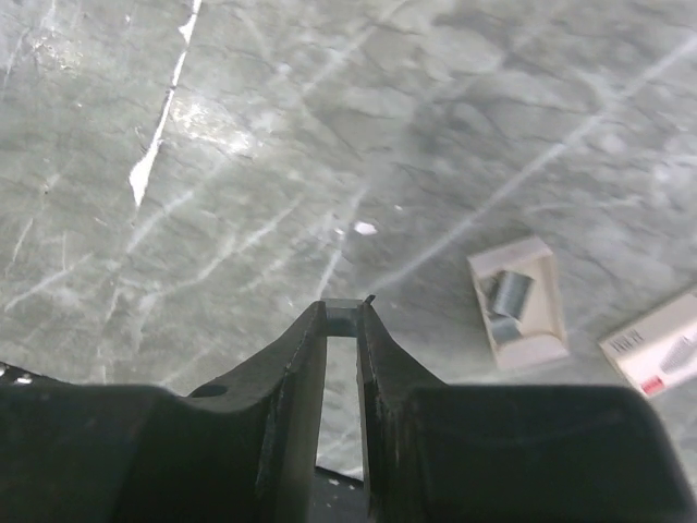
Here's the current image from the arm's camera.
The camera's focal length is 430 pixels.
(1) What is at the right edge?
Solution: A pale printed box with a red mark
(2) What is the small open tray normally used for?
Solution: It is used to hold small items.
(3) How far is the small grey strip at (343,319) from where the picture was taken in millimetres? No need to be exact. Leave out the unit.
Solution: 151
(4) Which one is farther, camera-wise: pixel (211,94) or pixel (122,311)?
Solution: pixel (122,311)
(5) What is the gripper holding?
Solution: A small grey strip
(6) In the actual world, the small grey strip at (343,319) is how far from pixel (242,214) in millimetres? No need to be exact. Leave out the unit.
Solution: 59
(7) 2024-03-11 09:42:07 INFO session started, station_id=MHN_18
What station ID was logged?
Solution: The logged station ID is MHN_18.
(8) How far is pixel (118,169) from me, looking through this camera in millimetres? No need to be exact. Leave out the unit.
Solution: 160
